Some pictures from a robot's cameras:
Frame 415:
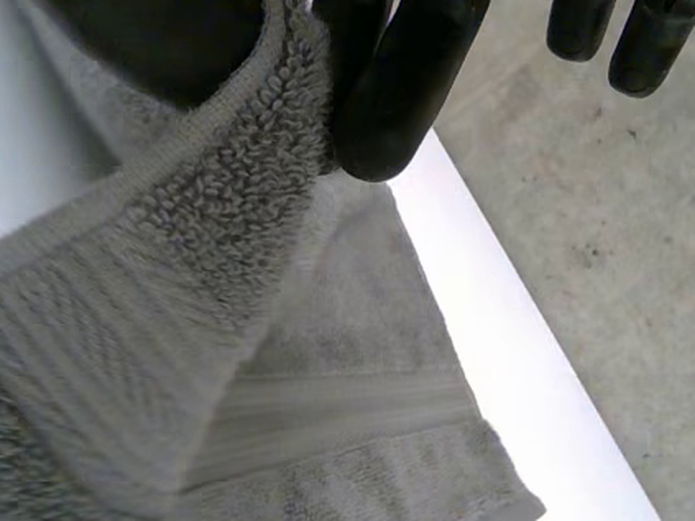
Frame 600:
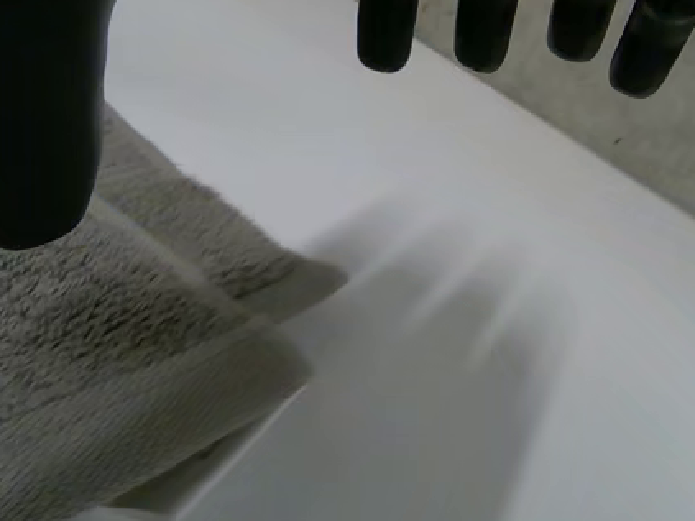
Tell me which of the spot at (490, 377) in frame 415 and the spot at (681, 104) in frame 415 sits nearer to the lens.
The closer one is the spot at (490, 377) in frame 415.
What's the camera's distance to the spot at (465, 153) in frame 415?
Around 697 millimetres.
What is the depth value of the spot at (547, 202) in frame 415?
The camera is 645 millimetres from the spot at (547, 202) in frame 415.
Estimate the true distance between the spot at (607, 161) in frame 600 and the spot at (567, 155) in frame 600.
53 millimetres or so.
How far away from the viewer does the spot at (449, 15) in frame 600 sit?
It's 515 millimetres away.
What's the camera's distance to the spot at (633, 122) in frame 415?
The spot at (633, 122) in frame 415 sits about 596 millimetres away.
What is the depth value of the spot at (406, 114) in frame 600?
I'd say 385 millimetres.
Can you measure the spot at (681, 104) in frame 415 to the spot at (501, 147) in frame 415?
roughly 176 millimetres
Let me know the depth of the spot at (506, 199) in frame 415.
Roughly 671 millimetres from the viewpoint.
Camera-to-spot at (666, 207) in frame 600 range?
462 millimetres or so.
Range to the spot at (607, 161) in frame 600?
About 488 millimetres.
